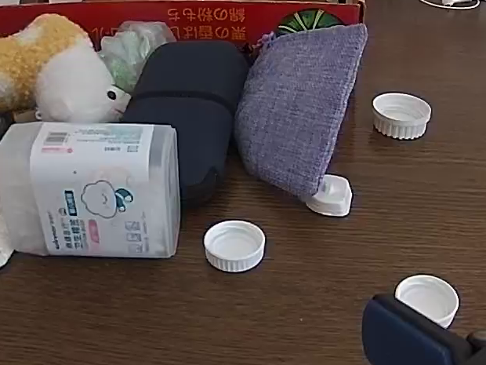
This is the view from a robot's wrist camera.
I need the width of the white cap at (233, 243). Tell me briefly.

Somewhere near 3.0 cm.

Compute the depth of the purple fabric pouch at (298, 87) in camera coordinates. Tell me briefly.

32.8 cm, roughly.

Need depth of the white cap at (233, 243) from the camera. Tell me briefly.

The depth is 29.2 cm.

